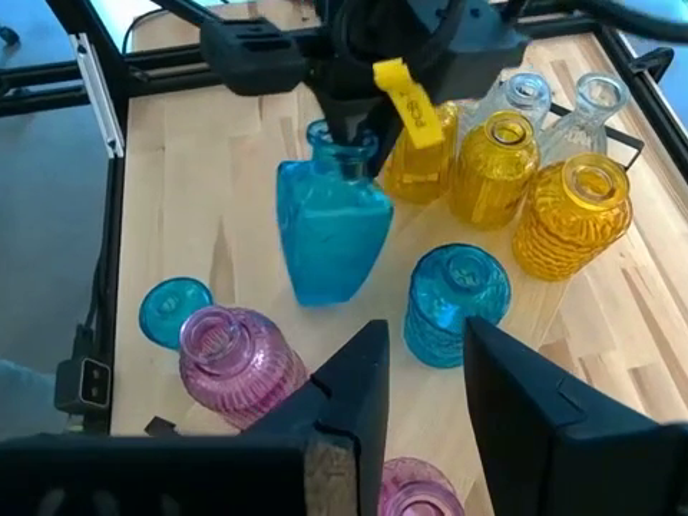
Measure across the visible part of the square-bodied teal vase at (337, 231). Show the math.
Real size ≈ 13.2 cm
Edges: (321, 121), (348, 298)
Size in pixels = √((348 − 321)² + (298 − 121)²) = 179 px
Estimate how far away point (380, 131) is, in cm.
29.5
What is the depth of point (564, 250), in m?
0.334
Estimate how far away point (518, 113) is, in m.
0.341
